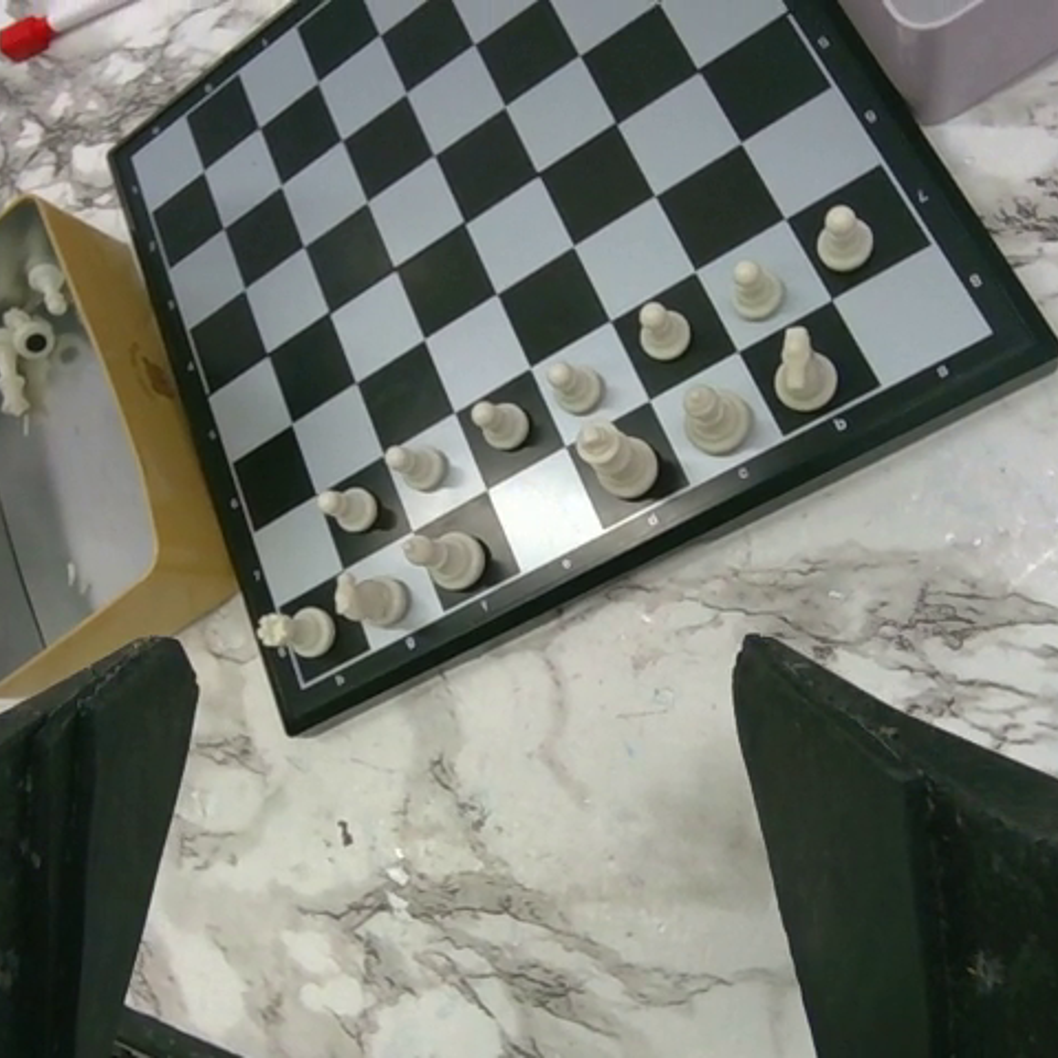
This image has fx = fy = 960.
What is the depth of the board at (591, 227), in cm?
34.6
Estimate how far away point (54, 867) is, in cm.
10.3
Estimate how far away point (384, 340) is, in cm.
35.7
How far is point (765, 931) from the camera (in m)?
0.290
